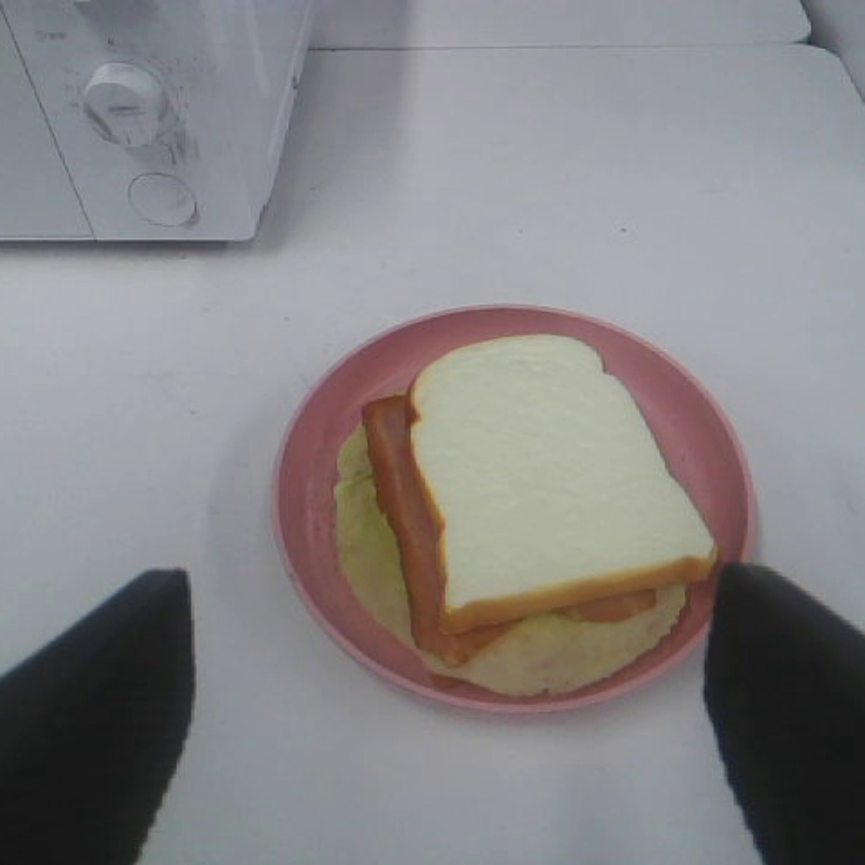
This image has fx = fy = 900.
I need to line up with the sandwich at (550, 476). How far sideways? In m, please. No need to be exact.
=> 0.05 m to the right
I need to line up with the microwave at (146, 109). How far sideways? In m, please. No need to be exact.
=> 0.14 m to the left
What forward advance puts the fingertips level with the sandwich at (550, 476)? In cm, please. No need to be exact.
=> 23 cm
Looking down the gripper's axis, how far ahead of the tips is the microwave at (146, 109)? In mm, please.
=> 364 mm
